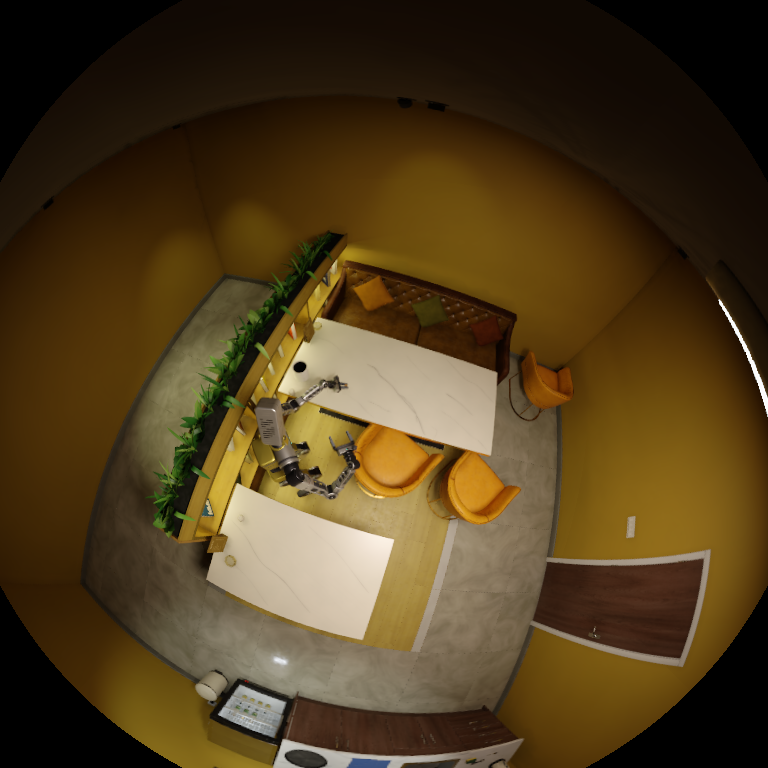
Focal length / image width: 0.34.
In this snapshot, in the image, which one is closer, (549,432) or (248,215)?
(248,215)

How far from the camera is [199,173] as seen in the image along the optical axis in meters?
1.938

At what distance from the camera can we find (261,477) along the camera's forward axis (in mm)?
2310

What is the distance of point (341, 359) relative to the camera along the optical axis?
2.248 meters

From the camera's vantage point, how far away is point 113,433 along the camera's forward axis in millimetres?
2002

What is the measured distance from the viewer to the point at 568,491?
7.890ft

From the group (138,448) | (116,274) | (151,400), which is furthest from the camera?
(151,400)

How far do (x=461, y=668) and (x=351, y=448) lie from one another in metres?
2.905

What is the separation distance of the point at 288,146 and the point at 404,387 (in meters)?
2.686

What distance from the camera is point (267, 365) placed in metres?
1.865

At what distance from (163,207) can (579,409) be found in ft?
18.855

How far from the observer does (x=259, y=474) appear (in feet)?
7.284

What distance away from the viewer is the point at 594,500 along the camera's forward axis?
193.3cm

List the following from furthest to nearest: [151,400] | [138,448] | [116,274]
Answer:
[151,400]
[138,448]
[116,274]

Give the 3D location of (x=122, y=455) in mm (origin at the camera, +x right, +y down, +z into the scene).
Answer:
(-3367, 921, 2062)

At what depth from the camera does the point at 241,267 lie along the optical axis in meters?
3.355

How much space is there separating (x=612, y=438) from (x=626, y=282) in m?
1.731

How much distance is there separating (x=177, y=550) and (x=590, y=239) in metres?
5.313

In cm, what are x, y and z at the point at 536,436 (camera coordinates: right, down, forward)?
(199.2, 68.6, 296.9)

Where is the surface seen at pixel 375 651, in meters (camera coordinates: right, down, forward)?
(-0.084, 2.653, 1.616)

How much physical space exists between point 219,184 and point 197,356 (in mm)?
2289

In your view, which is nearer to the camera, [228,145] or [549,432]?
[228,145]
